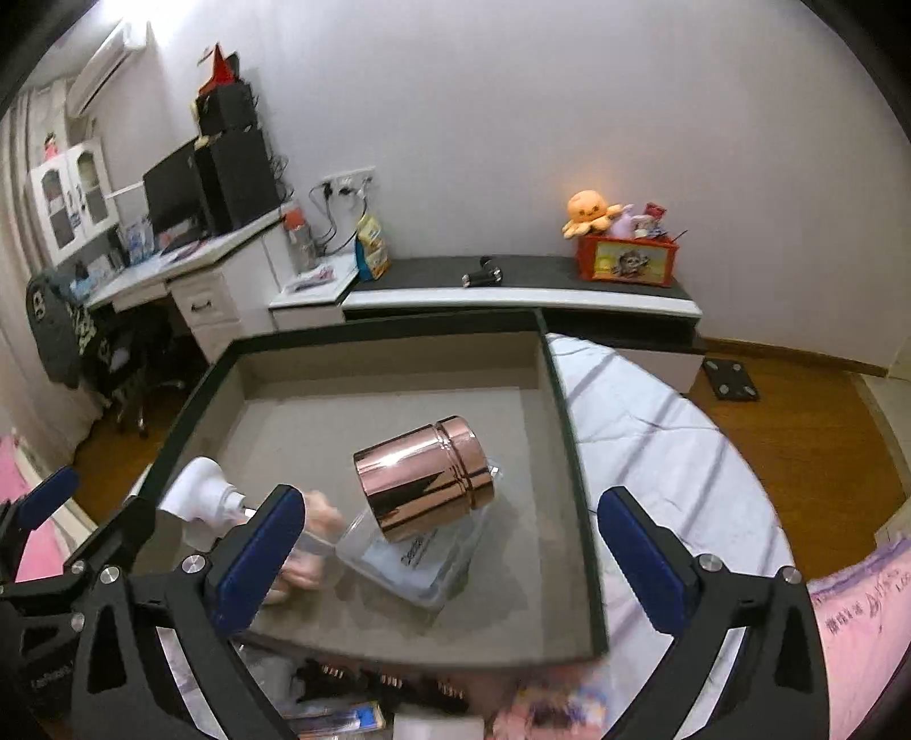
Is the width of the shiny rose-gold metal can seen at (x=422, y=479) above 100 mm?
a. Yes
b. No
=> b.
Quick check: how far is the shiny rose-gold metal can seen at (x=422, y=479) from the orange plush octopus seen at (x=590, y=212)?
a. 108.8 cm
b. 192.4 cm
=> a.
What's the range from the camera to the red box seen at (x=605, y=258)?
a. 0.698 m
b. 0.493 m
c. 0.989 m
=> c.
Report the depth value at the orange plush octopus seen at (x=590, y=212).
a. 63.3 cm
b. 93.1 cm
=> b.
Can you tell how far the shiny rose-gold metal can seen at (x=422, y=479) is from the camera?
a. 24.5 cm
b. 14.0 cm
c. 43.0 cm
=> b.
